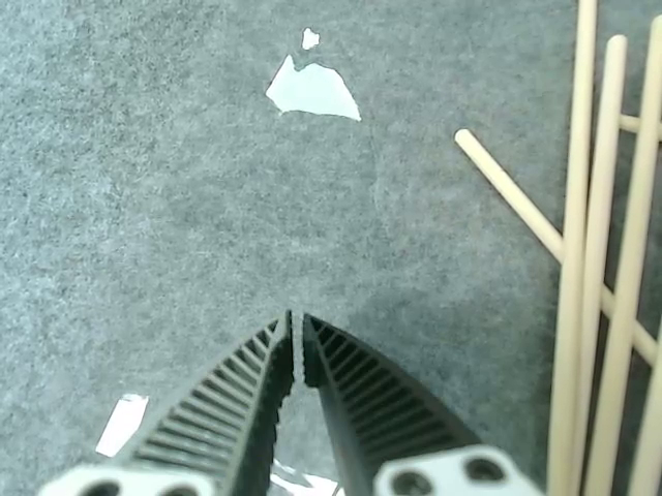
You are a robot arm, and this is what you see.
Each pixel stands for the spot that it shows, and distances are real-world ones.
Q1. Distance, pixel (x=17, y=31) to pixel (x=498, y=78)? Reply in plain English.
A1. Taking depth into account, pixel (x=17, y=31) and pixel (x=498, y=78) are 22.6 centimeters apart.

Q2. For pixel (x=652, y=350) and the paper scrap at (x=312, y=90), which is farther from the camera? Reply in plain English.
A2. Looking at pixel (x=652, y=350) and the paper scrap at (x=312, y=90), the one further back is the paper scrap at (x=312, y=90).

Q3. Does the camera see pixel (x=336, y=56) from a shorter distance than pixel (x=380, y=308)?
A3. No

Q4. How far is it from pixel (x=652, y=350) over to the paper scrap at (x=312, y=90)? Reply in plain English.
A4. The vector from pixel (x=652, y=350) to the paper scrap at (x=312, y=90) has a length of 14.3 centimeters.

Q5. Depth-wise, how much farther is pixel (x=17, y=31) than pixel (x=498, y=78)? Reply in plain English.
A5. The depth of pixel (x=17, y=31) exceeds that of pixel (x=498, y=78) by 5.9 centimeters.

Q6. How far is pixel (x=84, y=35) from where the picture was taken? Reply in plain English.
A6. Along the camera's viewing axis, pixel (x=84, y=35) is 21.7 centimeters out.

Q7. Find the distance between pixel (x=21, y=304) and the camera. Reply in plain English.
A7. Pixel (x=21, y=304) is at a depth of 19.0 centimeters.

